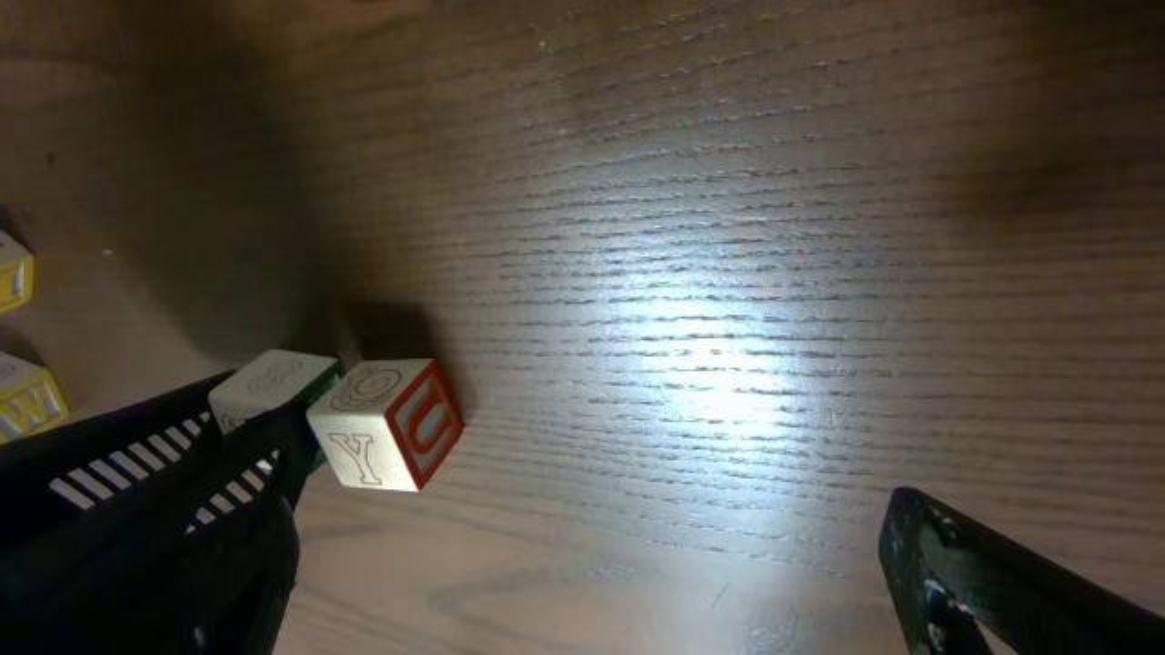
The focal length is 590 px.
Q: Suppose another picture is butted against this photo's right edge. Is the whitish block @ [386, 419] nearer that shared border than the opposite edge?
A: No.
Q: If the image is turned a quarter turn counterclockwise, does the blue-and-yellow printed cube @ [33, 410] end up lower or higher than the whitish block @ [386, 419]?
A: Lower.
